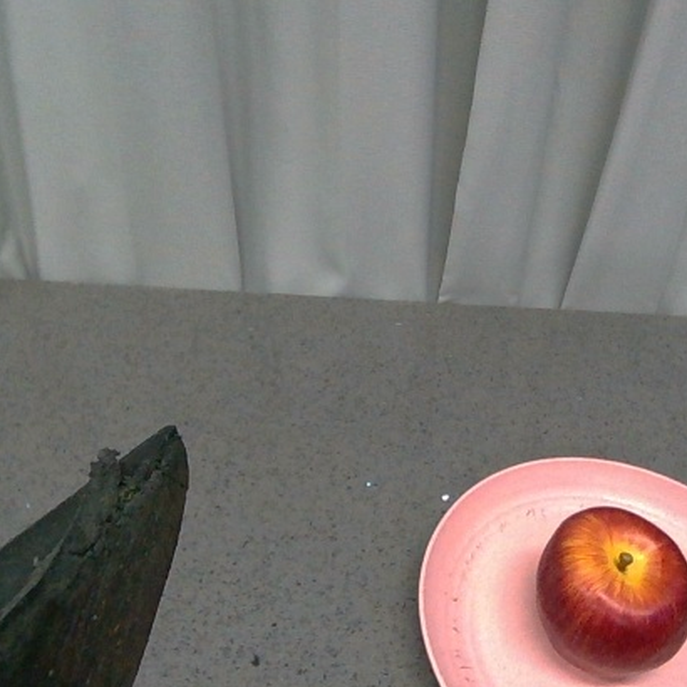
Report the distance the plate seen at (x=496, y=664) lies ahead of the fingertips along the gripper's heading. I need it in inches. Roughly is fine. 6 inches
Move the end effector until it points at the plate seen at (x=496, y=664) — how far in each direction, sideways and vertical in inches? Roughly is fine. Right 2 inches and down 11 inches
